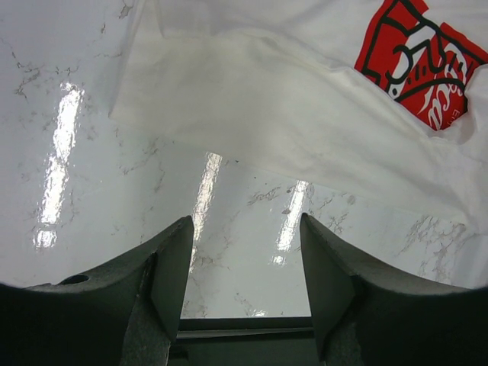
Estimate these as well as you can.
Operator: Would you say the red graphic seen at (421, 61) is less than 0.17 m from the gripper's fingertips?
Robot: no
